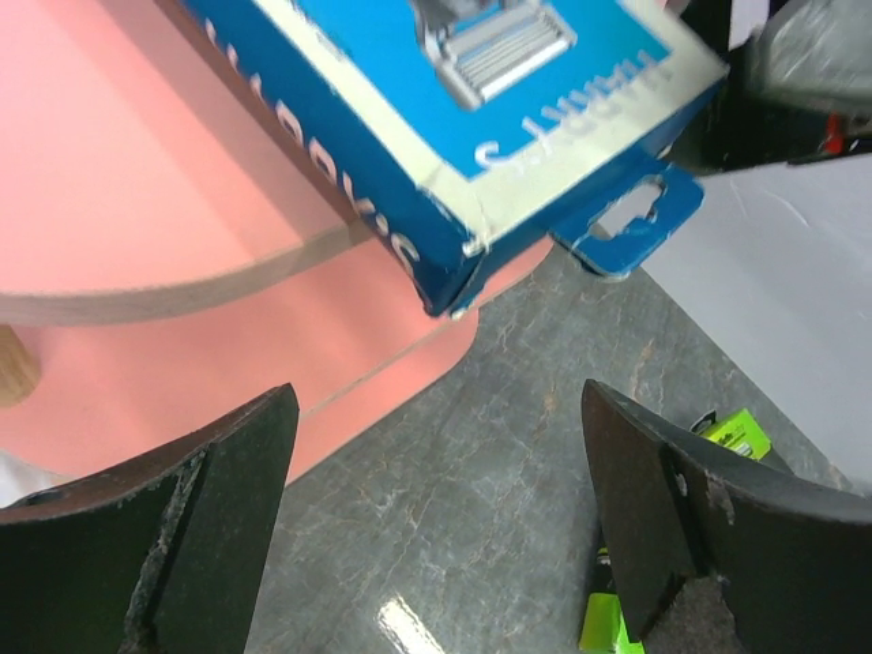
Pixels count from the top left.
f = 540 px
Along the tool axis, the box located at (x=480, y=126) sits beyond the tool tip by 2.9cm.
